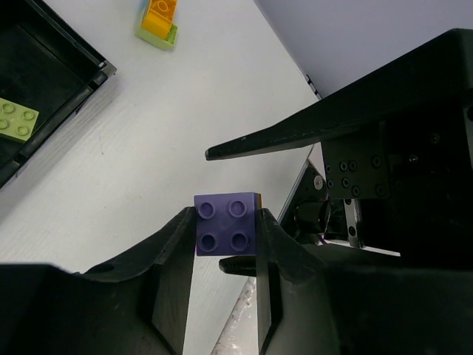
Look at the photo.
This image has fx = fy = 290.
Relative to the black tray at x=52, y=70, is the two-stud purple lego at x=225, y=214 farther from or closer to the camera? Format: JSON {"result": "closer"}
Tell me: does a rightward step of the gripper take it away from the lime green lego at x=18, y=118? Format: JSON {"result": true}
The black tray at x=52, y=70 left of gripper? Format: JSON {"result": true}
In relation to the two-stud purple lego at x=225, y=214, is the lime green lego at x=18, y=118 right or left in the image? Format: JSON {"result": "left"}
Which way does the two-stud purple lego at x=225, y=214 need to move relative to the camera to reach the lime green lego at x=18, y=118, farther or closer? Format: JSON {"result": "farther"}
